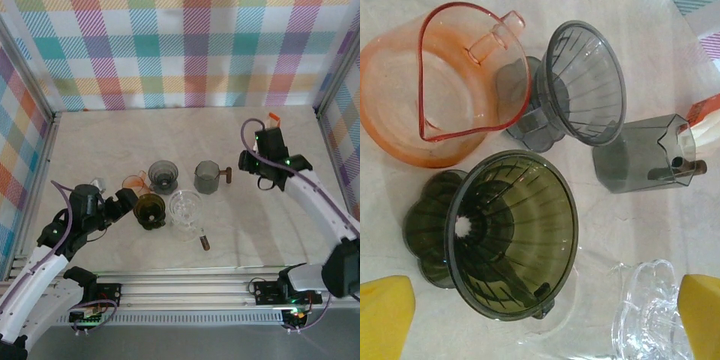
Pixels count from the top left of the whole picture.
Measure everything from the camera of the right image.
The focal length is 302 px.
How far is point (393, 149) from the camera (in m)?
0.217
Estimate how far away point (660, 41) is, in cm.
54.3
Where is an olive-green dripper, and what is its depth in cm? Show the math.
Pixel: (510, 234)
Endpoints: (427, 183), (569, 271)
Apparent span = √((569 − 427)² + (271 − 183)²) = 167 px
Actual span ≈ 12.6 cm
Depth = focal length × actual span / apparent span = 302 × 12.6 / 167 = 22.8 cm
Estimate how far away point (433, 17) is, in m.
0.156
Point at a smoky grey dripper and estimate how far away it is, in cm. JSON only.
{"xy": [582, 80], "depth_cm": 29.7}
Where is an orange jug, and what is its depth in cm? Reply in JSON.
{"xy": [433, 92], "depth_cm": 24.2}
